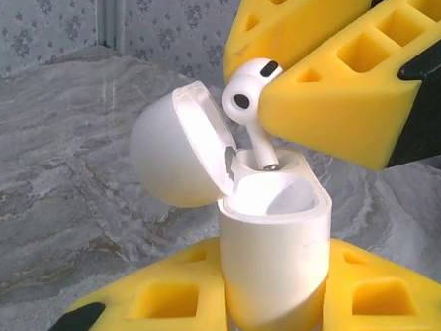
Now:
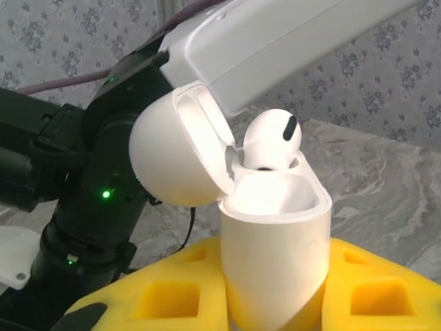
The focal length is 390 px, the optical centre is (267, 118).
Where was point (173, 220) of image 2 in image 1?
[100, 208]
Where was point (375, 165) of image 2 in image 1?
[322, 159]
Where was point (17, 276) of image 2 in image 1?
out of view
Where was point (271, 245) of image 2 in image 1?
moved
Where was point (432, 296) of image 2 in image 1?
on the gripper
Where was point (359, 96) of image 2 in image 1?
hidden
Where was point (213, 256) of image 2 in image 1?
on the gripper
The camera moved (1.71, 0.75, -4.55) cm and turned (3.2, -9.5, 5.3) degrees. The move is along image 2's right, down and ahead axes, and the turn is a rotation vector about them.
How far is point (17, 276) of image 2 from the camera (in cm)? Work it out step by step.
Same point in image 1: out of view, so can't triangulate
Depth ~ 27.0 cm
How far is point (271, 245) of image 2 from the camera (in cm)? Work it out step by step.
Same point in image 1: it moved, so can't triangulate
Depth ~ 6.4 cm
